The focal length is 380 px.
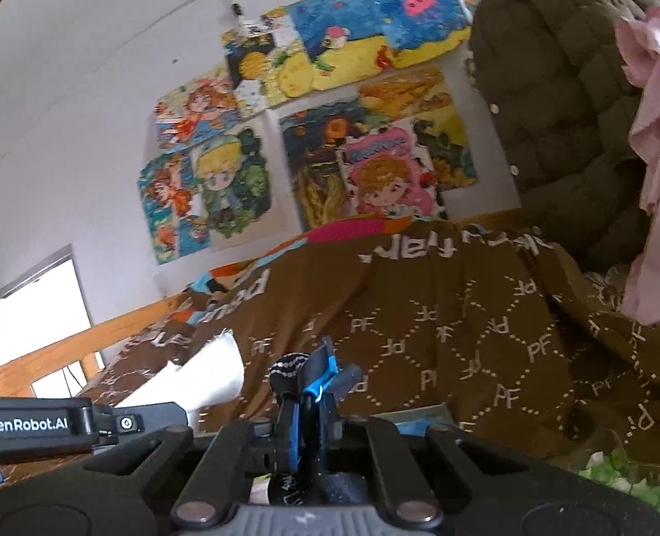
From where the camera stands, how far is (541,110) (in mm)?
581

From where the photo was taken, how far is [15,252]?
1.515 metres

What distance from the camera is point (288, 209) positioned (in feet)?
3.670

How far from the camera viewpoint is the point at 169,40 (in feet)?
3.735

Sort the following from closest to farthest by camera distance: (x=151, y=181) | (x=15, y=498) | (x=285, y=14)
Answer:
(x=15, y=498)
(x=285, y=14)
(x=151, y=181)

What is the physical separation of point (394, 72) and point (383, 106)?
0.117 metres

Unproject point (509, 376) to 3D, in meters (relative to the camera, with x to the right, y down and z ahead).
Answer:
(0.201, 0.114, 0.369)

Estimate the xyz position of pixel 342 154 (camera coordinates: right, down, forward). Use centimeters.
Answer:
(3.9, -32.3, 103.2)

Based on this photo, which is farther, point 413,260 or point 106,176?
point 106,176

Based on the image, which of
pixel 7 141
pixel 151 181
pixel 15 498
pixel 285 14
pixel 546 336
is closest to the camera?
pixel 15 498

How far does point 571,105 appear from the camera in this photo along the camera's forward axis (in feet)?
1.688

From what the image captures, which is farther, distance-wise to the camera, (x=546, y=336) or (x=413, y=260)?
(x=413, y=260)

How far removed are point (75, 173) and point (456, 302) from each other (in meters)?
1.583

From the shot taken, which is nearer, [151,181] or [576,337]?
[576,337]

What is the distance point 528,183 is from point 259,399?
25.12 inches

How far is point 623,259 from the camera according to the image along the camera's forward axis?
1.553ft

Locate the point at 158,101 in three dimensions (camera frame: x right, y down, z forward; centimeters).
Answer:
(-61.1, -62.7, 118.1)

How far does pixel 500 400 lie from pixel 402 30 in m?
1.053

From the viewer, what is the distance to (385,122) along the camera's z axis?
1018mm

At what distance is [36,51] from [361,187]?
1.923m

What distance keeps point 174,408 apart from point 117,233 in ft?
4.481

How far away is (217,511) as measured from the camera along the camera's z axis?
50mm

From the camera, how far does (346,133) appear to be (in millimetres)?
1049
